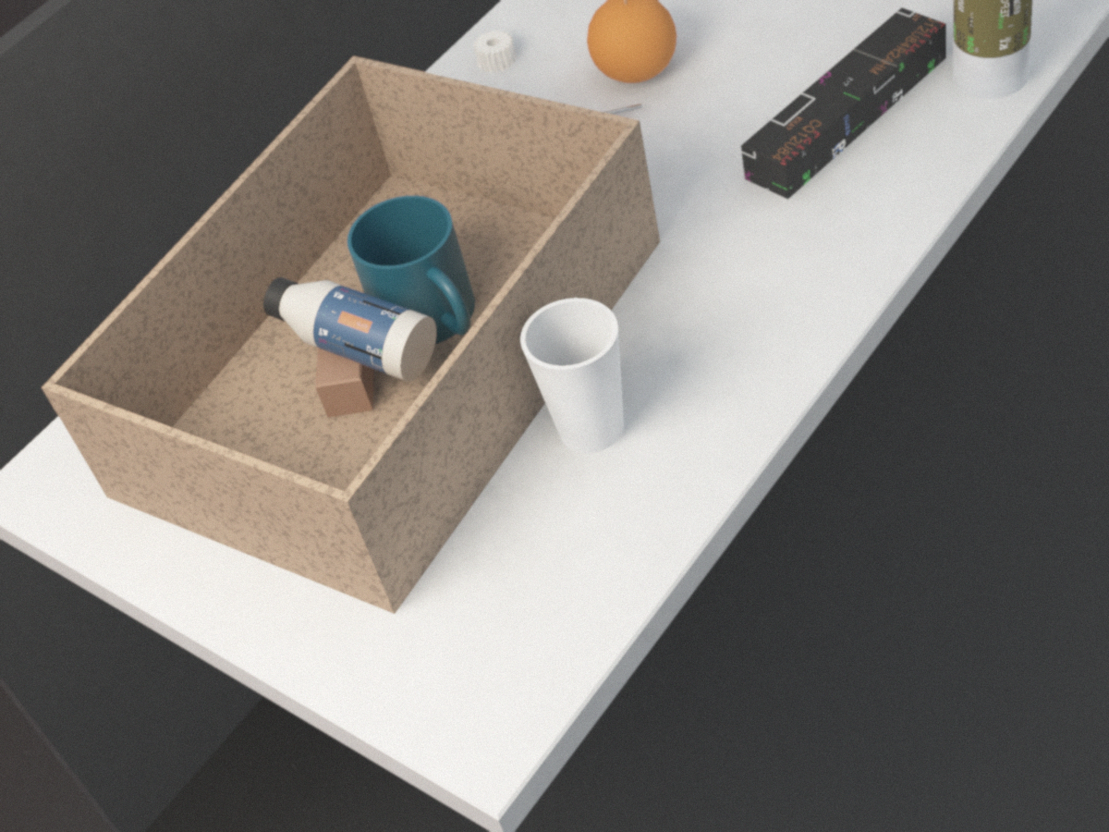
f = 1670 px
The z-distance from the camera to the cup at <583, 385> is 1.11 meters.
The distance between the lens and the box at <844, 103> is 1.32 meters.
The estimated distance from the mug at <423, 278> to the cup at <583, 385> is 0.18 meters.
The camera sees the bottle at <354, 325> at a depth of 1.18 meters.
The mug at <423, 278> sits 1.22 meters from the camera.
